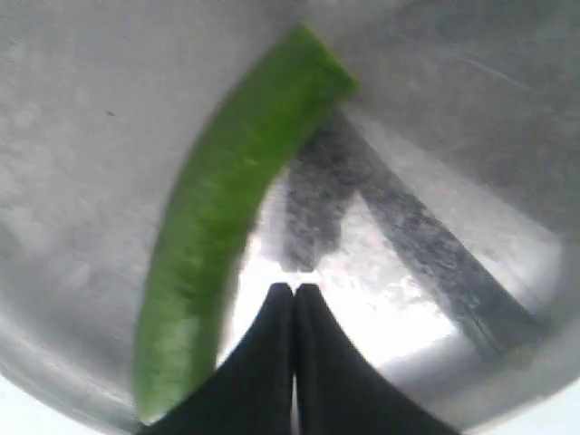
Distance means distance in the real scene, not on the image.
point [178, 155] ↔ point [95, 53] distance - 4.2 centimeters
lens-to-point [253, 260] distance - 15.2 centimeters
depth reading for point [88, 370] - 16.6 centimeters
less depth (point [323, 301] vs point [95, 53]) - point [323, 301]
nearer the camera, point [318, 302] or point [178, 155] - point [318, 302]
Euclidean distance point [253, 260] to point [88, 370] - 7.6 centimeters
